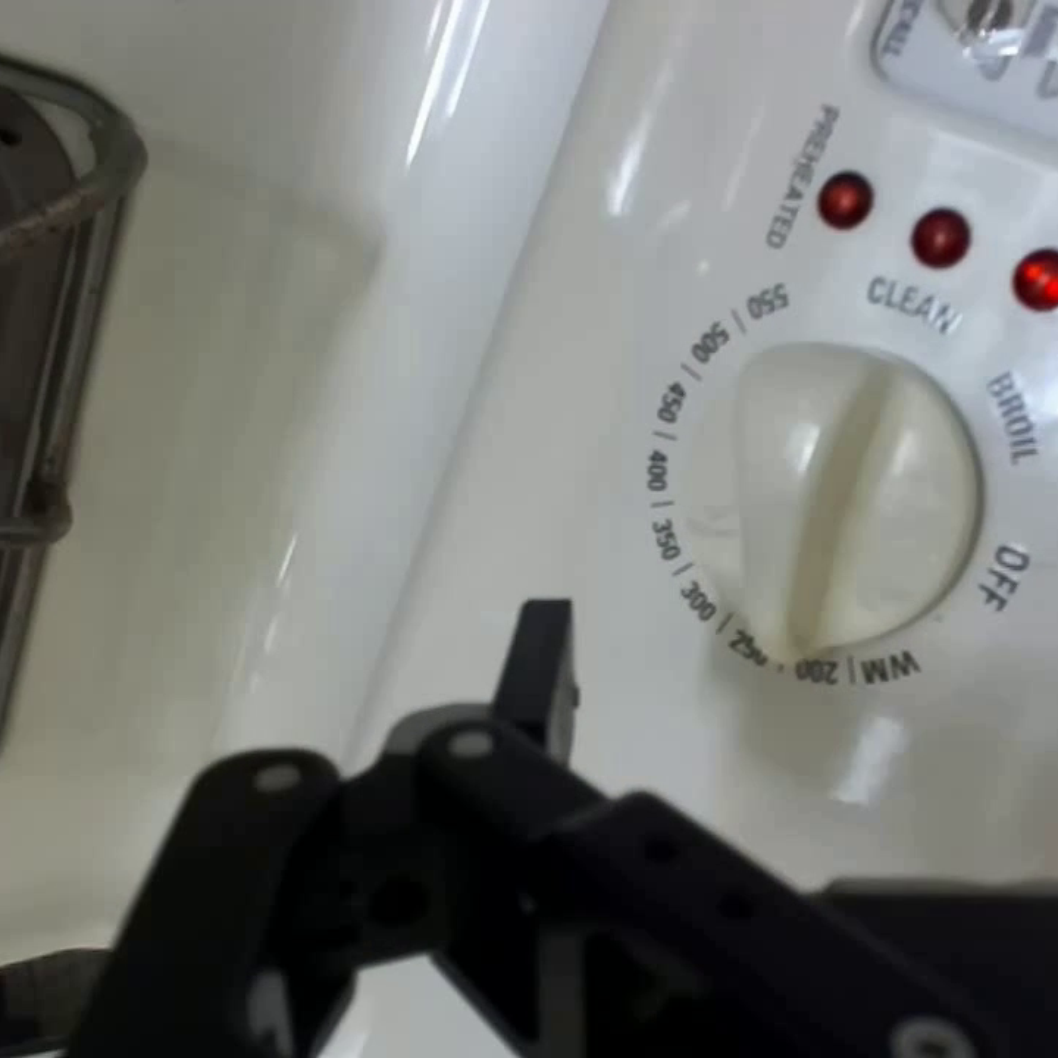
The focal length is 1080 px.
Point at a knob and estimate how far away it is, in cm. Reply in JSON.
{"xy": [830, 526], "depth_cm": 18.3}
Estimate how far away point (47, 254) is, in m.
0.297
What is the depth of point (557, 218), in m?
0.214
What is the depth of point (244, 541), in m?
0.368
